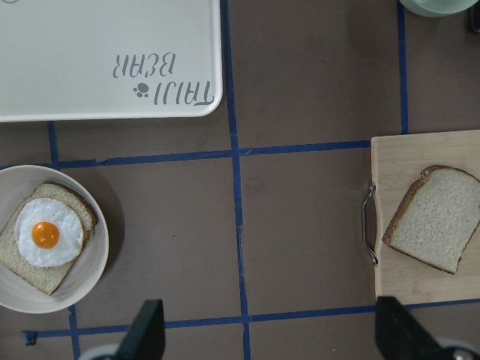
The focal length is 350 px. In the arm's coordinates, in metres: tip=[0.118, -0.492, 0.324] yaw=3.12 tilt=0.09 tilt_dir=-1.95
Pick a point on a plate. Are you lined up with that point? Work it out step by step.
Plate: pixel (19, 180)
Spot straight below the gripper: (244, 215)
Gap right in the image ≈ -0.297 m
Gap up in the image ≈ 0.058 m
Image right, in the arm's axes = (cos(yaw), sin(yaw)) = (cos(3.12), sin(3.12)) = (-1.000, 0.022)
Image up, in the arm's axes = (-sin(yaw), cos(yaw)) = (-0.022, -1.000)
Move = gap right × image right + gap up × image up = -0.297 × (-1.000, 0.022) + 0.058 × (-0.022, -1.000) = (0.296, -0.065) m
Target = tip + move = (0.118, -0.492) + (0.296, -0.065) = (0.414, -0.557) m
Length of the move = √(0.296² + (-0.065)²) = 0.303 m
Lined up (within 0.02 m)? 0.303 ≥ 0.02, so no
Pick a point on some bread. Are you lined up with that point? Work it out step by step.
Bread: pixel (436, 220)
Spot straight below the gripper: (244, 215)
Gap right in the image ≈ 0.255 m
Gap up in the image ≈ -0.011 m
Image right, in the arm's axes = (cos(yaw), sin(yaw)) = (cos(3.12), sin(3.12)) = (-1.000, 0.022)
Image up, in the arm's axes = (-sin(yaw), cos(yaw)) = (-0.022, -1.000)
Move = gap right × image right + gap up × image up = 0.255 × (-1.000, 0.022) + (-0.011) × (-0.022, -1.000) = (-0.255, 0.017) m
Target = tip + move = (0.118, -0.492) + (-0.255, 0.017) = (-0.137, -0.475) m
Length of the move = √((-0.255)² + 0.017²) = 0.256 m
Lined up (within 0.02 m)? 0.256 ≥ 0.02, so no
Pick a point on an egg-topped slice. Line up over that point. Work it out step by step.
Egg-topped slice: pixel (49, 230)
Spot straight below the gripper: (244, 215)
Gap right in the image ≈ -0.254 m
Gap up in the image ≈ -0.008 m
Image right, in the arm's axes = (cos(yaw), sin(yaw)) = (cos(3.12), sin(3.12)) = (-1.000, 0.022)
Image up, in the arm's axes = (-sin(yaw), cos(yaw)) = (-0.022, -1.000)
Move = gap right × image right + gap up × image up = -0.254 × (-1.000, 0.022) + (-0.008) × (-0.022, -1.000) = (0.254, 0.002) m
Target = tip + move = (0.118, -0.492) + (0.254, 0.002) = (0.372, -0.490) m
Length of the move = √(0.254² + 0.002²) = 0.254 m
Lined up already (within 0.02 m)? 0.254 ≥ 0.02, so no
